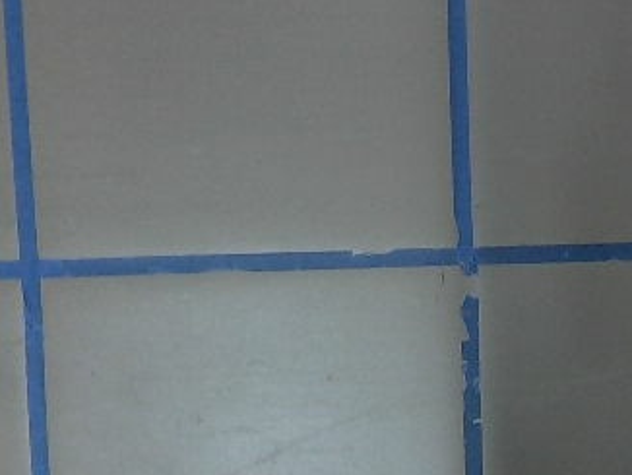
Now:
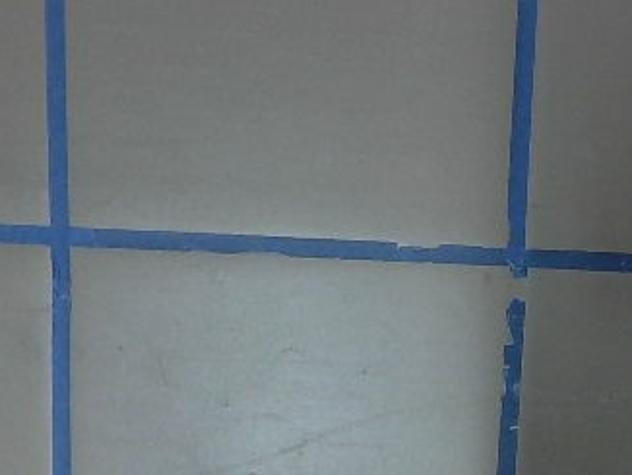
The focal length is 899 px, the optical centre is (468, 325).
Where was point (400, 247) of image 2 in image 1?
[355, 254]
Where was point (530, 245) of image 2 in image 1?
[477, 243]
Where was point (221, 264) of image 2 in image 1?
[186, 285]
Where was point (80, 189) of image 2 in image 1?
[47, 224]
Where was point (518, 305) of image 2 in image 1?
[472, 301]
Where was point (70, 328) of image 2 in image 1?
[43, 358]
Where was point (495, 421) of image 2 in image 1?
[459, 416]
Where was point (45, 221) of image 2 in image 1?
[15, 256]
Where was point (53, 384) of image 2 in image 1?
[28, 415]
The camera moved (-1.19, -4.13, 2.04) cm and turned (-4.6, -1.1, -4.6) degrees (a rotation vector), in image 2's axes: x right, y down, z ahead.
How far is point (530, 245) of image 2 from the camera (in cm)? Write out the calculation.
In image 1: (477, 243)
Lens distortion: small
Corrected for the turn = (477, 243) rotated by (4.6, 1.1, 4.6) degrees = (504, 171)
Parallax in y = 171 - 245 = -74 px
Pixels from centre = 171 - 325 = -154 px
Depth = (focal length · move down - pixels from centre · move ahead) / parallax = (899 · (-4.13) - (-154) · 2.04) / (-74) = (-3712.87 - (-314.16)) / (-74) = -3398.71 / (-74) = 45.9 cm
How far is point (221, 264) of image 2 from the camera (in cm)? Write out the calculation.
In image 1: (186, 285)
Lens distortion: small
Corrected for the turn = (186, 285) rotated by (4.6, 1.1, 4.6) degrees = (210, 191)
Parallax in y = 191 - 264 = -73 px
Pixels from centre = 191 - 325 = -134 px
Depth = (focal length · move down - pixels from centre · move ahead) / parallax = (899 · (-4.13) - (-134) · 2.04) / (-73) = (-3712.87 - (-273.36)) / (-73) = -3439.51 / (-73) = 47.1 cm
